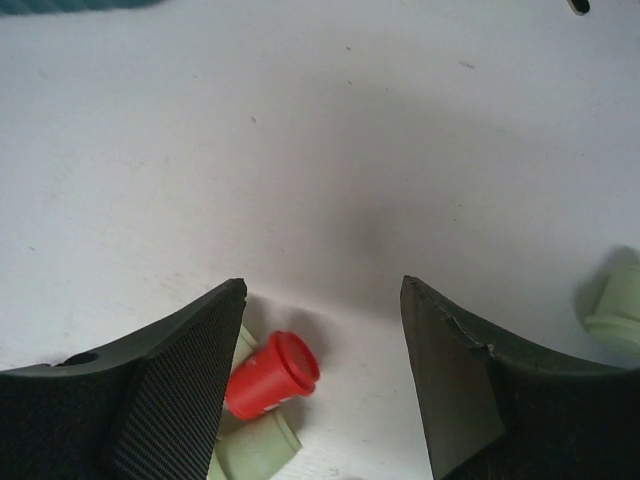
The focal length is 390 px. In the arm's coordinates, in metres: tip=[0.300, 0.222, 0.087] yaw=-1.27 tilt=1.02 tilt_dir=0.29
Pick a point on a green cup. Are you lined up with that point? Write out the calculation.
Green cup: at (614, 324)
Spot straight below the gripper: (311, 293)
Error right in the image: about 0.158 m
Error up in the image: about -0.017 m
Image right, in the arm's axes = (cos(yaw), sin(yaw)) = (cos(-1.27), sin(-1.27)) = (0.296, -0.955)
Image up, in the arm's axes = (-sin(yaw), cos(yaw)) = (0.955, 0.296)
Move = error right * image right + error up * image up = 0.158 * (0.296, -0.955) + (-0.017) * (0.955, 0.296) = (0.031, -0.156) m
Goal = tip + move = (0.300, 0.222) + (0.031, -0.156) = (0.331, 0.066) m
Distance to move = sqrt(0.031^2 + (-0.156)^2) = 0.159 m
Lined up (within 0.02 m)? 0.159 >= 0.02, so no
